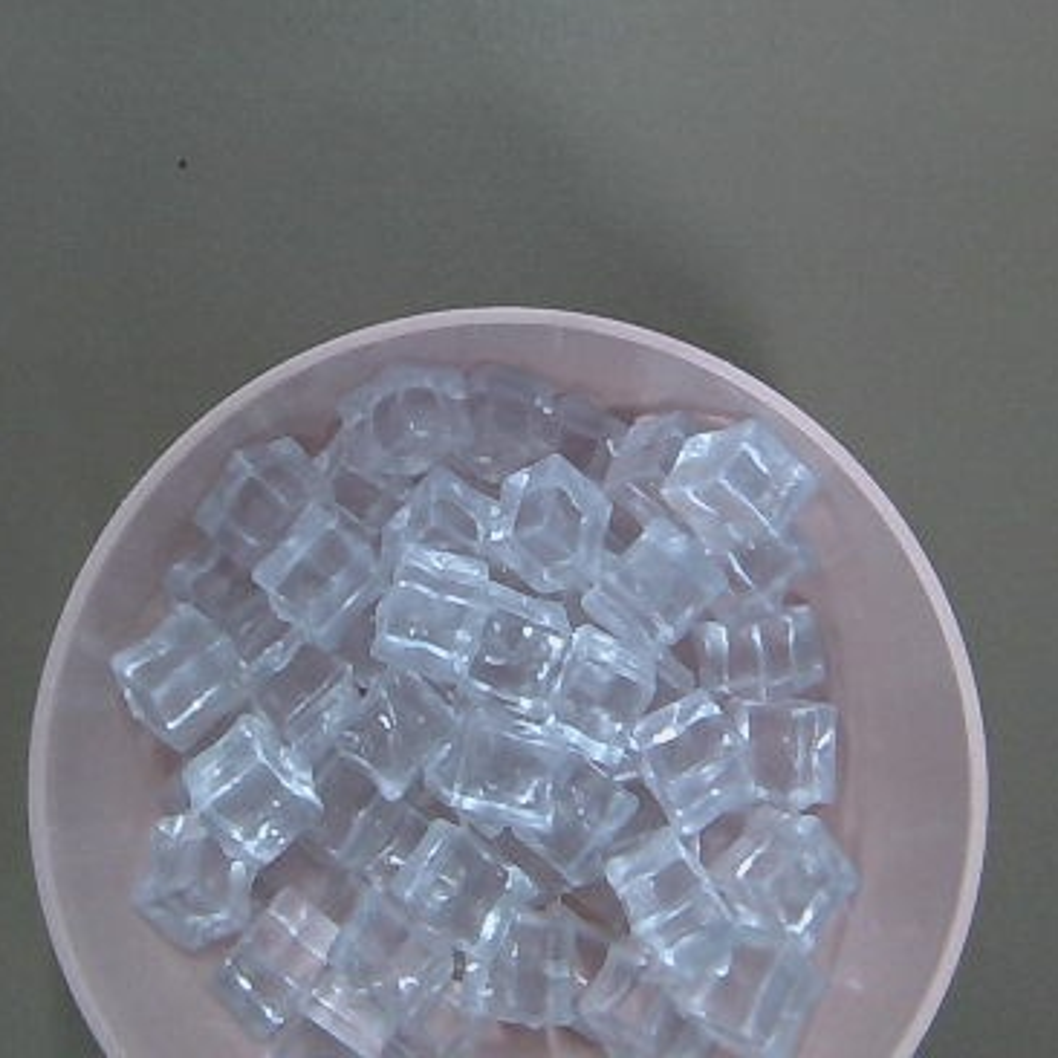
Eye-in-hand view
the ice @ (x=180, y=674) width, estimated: 2.7 centimetres
